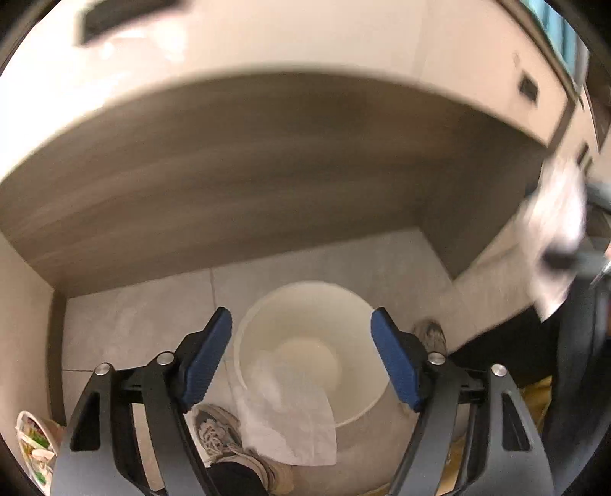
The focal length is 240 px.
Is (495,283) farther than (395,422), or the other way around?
(495,283)

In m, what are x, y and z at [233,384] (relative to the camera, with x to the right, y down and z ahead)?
(-0.179, 0.335, 0.521)

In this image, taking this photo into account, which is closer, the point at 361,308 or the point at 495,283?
the point at 361,308

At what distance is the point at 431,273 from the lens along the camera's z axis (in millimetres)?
764

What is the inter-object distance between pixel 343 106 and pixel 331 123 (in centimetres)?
4.2

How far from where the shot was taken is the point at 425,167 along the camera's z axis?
57.5cm

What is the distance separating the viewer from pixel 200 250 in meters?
0.605

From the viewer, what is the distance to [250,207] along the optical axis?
53.4cm

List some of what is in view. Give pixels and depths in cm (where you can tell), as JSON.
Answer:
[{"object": "white bin", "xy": [306, 305], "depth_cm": 42.4}, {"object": "printed packet", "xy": [33, 443]}, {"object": "dark recessed plinth", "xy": [267, 160], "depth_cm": 44.2}, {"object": "white paper towel", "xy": [290, 424]}]

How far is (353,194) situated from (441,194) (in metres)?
0.364

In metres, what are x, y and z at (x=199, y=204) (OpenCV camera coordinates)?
(-0.228, -0.111, 0.477)

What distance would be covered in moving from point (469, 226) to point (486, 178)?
0.581ft

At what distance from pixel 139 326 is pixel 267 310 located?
499 mm

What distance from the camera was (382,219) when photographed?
735 mm

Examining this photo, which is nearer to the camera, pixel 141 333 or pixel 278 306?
pixel 278 306

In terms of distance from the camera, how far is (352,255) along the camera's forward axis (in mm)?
786

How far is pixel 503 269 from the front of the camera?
802 millimetres

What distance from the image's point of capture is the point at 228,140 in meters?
0.378
